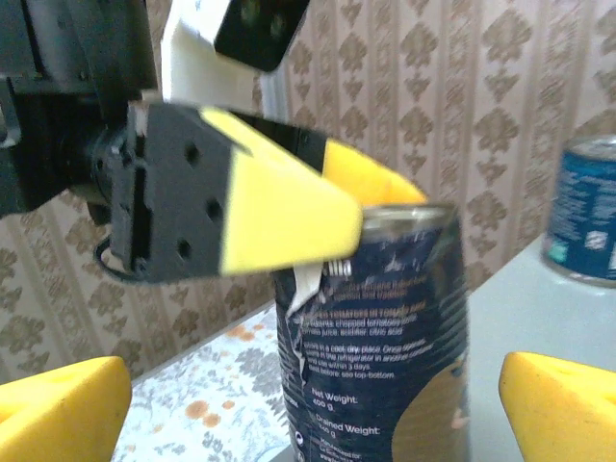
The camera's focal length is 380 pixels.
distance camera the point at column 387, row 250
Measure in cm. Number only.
10.7
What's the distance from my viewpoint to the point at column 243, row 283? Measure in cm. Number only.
97.4
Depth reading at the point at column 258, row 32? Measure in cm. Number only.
15.7
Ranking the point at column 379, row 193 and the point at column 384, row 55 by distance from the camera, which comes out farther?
point at column 384, row 55
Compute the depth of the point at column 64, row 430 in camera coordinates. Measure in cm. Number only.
7.1
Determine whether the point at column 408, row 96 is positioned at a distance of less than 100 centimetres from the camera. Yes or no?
Yes
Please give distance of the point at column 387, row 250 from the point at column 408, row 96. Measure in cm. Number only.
64.1
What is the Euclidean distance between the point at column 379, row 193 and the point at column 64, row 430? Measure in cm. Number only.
14.8
